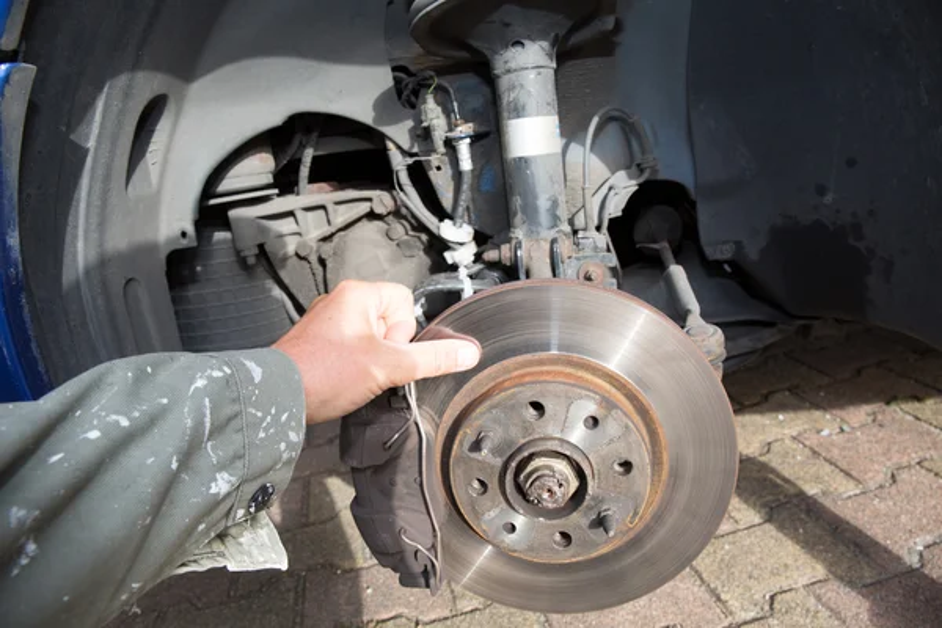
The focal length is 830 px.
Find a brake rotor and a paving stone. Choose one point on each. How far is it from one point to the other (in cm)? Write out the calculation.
Brake rotor: at (575, 449), depth ~ 68.4 cm
Paving stone: at (776, 561), depth ~ 89.7 cm
Difference across the image ~ 28.9 cm
Depth difference = 89.7 - 68.4 = 21.3 cm
Distance = sqrt(difference across the image**2 + depth difference**2) = sqrt(28.9**2 + 21.3**2) = 35.9 cm
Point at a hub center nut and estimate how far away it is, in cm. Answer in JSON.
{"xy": [548, 479], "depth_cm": 67.3}
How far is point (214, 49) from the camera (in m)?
0.869
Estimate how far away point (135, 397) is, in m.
0.504
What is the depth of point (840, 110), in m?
0.861
